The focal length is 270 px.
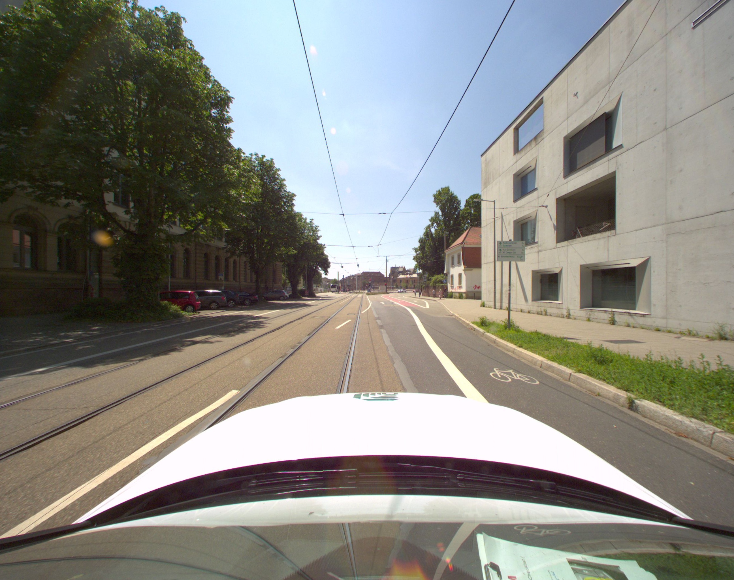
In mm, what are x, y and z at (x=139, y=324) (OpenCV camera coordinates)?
(-10319, 1578, 12185)

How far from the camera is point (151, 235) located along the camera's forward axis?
13589mm

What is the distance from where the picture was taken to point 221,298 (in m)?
21.4

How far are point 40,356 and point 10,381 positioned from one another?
2482mm

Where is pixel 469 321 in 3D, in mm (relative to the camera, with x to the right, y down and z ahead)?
(4789, 1610, 13475)

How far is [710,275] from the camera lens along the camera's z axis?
8.30 m

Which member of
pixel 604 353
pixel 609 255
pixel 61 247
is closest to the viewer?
pixel 604 353

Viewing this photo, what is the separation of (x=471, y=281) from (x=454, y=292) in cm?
519

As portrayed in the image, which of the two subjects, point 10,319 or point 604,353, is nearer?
point 604,353

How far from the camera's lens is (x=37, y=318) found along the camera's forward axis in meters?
12.4

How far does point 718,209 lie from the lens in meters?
8.13

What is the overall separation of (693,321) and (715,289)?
45.0 inches

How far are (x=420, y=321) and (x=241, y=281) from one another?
3248 cm

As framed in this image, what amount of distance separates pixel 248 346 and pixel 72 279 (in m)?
18.3

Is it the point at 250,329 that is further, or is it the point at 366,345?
the point at 250,329

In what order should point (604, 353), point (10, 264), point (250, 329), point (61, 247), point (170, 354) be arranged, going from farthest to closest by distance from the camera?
1. point (61, 247)
2. point (10, 264)
3. point (250, 329)
4. point (170, 354)
5. point (604, 353)

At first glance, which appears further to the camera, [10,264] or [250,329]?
[10,264]

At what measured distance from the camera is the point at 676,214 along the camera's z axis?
923 cm

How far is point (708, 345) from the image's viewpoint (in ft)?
23.7

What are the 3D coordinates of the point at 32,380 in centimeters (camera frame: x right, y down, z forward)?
(-552, 148, 447)

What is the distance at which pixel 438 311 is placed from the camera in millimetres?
21646

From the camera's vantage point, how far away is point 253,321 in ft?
40.7

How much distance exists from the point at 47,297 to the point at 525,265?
28.5m
